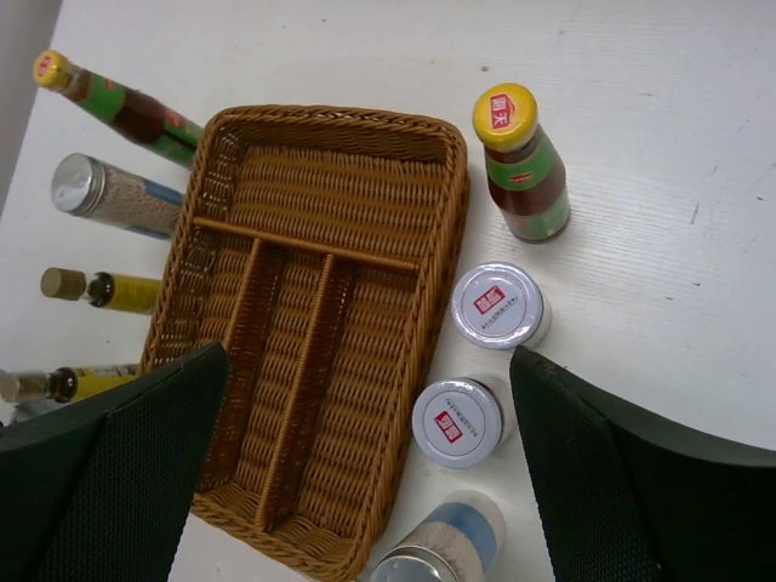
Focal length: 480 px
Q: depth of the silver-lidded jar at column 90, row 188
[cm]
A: The silver-lidded jar at column 90, row 188 sits about 42.6 cm away.
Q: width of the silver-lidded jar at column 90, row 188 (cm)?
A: Maybe 5.4 cm.
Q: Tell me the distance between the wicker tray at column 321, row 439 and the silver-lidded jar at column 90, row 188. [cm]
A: About 31.5 cm apart.
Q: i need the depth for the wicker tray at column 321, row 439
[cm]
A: I'd say 45.8 cm.
